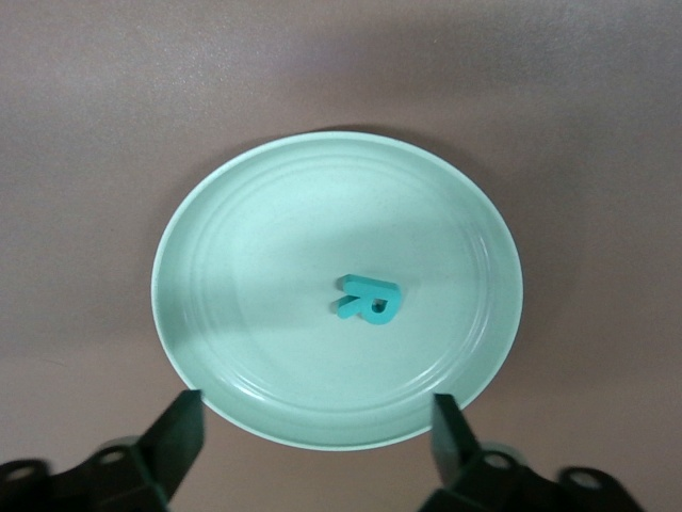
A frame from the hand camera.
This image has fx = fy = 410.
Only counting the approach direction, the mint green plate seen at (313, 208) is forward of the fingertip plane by 2.6 inches.
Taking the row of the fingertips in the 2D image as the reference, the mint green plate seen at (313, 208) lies above it.
